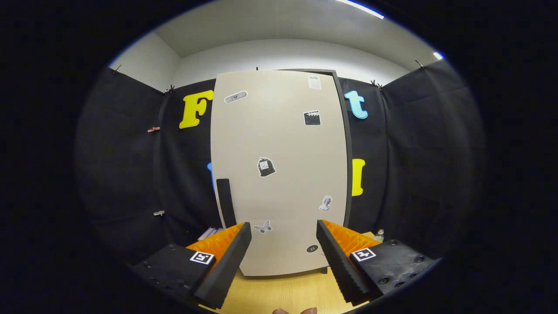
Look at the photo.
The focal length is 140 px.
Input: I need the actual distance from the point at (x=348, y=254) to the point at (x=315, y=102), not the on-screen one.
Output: 403 millimetres
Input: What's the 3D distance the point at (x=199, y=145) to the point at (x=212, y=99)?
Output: 360 millimetres
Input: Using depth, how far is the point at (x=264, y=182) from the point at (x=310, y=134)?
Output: 186 millimetres
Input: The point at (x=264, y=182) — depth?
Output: 348 millimetres
